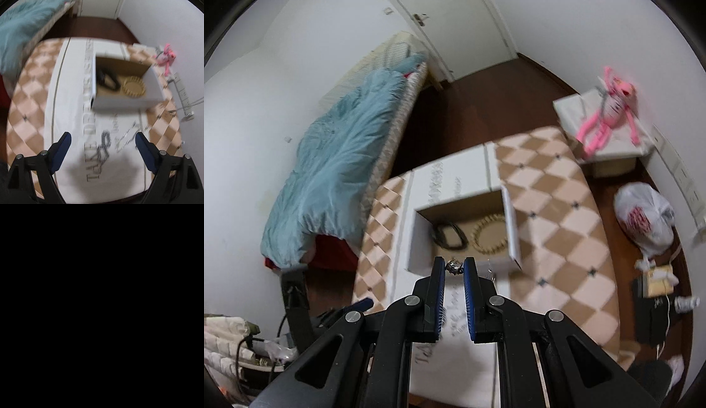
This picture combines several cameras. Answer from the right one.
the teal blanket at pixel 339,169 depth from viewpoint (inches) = 22
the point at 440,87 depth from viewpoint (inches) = 79
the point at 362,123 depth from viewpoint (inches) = 30
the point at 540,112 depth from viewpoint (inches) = 43
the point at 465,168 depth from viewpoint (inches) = 18
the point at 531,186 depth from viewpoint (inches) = 14
